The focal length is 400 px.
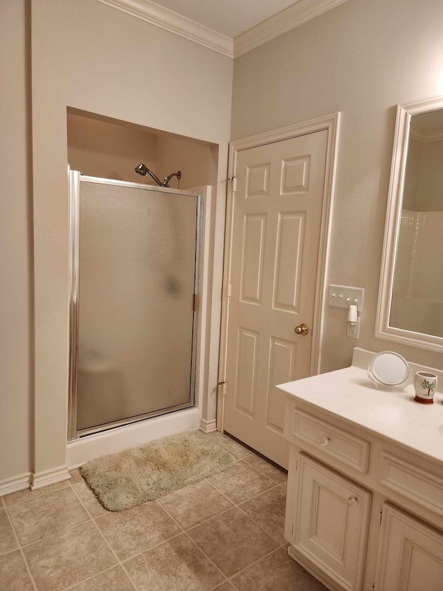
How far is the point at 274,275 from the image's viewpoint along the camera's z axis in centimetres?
235

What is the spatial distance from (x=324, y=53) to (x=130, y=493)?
8.15 ft

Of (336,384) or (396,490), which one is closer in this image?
(396,490)

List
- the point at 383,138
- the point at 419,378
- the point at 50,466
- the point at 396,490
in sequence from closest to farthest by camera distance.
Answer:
the point at 396,490, the point at 419,378, the point at 383,138, the point at 50,466

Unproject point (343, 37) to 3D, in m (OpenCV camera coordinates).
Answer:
(0.60, -1.26, 1.94)

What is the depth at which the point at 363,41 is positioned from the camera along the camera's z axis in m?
1.86

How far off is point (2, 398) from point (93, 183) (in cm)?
123

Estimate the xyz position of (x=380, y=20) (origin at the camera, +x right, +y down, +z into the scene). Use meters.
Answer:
(0.71, -1.23, 1.78)

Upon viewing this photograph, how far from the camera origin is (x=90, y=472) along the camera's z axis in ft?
7.30

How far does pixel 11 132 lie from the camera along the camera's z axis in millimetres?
1904

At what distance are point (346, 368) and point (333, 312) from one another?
29 centimetres

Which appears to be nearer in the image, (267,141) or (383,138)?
(383,138)

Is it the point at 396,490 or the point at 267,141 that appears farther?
the point at 267,141

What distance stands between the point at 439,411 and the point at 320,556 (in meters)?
0.71

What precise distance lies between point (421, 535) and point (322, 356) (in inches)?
39.2

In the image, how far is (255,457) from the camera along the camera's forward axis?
251cm

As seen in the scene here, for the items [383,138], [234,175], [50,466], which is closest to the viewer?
[383,138]

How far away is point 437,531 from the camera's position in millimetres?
1158

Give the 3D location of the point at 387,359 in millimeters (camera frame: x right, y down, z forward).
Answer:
(704, 269, 1685)

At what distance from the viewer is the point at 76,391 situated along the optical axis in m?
2.30

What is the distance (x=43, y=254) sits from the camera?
2033 millimetres

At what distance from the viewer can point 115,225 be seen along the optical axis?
233 cm

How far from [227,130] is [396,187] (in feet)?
4.21
